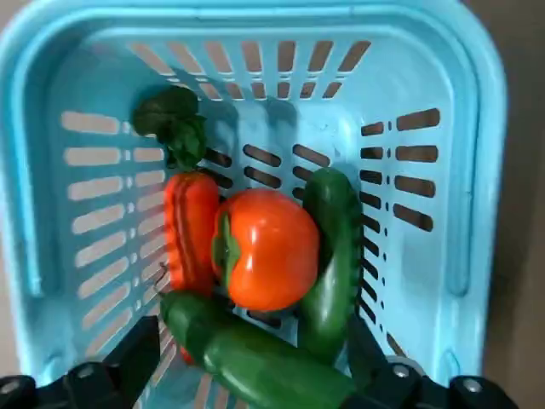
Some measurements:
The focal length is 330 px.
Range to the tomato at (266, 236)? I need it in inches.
Maybe 8.2 inches.
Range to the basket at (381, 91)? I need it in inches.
Maybe 7.9 inches.
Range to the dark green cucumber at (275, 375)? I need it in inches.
Maybe 8.6 inches.
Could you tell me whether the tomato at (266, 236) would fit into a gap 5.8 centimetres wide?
No.
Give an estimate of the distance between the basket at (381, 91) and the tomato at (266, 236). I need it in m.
roughly 0.114 metres
